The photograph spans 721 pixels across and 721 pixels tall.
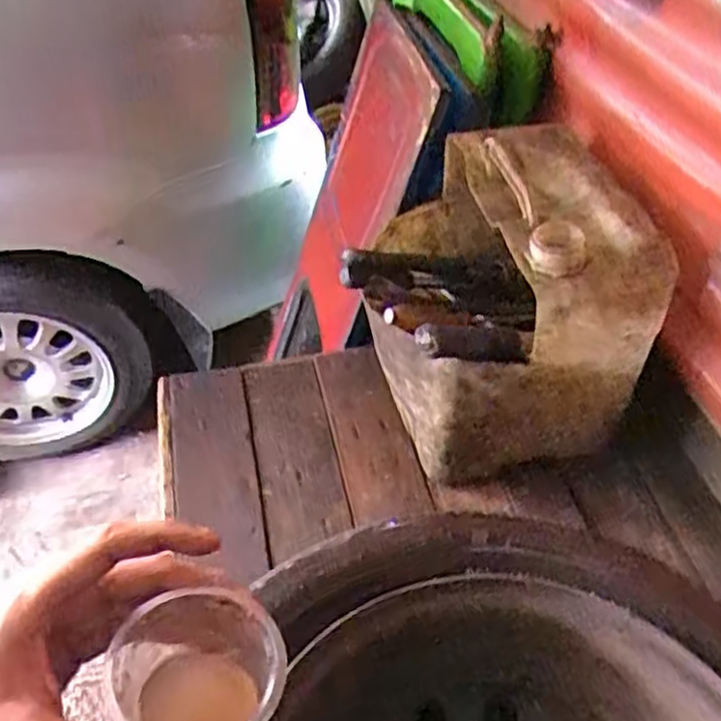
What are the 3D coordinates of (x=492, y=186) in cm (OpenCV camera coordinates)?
(14.8, -19.6, 84.5)

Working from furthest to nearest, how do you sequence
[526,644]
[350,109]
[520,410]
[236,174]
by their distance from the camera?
[236,174] → [350,109] → [520,410] → [526,644]

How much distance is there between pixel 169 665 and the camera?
345 mm

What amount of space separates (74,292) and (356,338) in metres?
0.763

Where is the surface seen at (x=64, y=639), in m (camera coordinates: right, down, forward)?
(-0.133, 0.125, 0.337)

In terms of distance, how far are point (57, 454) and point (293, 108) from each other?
3.296 ft

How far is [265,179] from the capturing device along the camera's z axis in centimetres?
147.2

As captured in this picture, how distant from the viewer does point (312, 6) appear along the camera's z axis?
2.677 meters

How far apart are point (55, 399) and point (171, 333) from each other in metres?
0.300

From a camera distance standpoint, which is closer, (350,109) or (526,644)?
(526,644)

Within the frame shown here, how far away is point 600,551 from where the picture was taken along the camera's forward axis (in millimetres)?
629

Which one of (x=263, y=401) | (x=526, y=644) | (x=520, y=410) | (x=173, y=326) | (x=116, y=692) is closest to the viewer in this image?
(x=116, y=692)

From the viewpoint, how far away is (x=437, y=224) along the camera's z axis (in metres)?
0.944

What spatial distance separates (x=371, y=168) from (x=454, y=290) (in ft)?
0.855

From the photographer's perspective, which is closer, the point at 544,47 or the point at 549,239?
the point at 549,239

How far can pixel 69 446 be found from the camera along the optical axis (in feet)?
5.874

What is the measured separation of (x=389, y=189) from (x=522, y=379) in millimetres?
410

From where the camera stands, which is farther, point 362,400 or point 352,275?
point 362,400

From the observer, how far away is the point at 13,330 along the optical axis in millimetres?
1564

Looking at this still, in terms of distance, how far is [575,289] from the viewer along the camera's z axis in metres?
0.700

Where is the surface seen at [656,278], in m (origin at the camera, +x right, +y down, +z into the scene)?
(0.283, -0.078, 0.717)

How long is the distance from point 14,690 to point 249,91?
147.4 centimetres

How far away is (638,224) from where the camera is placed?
741mm
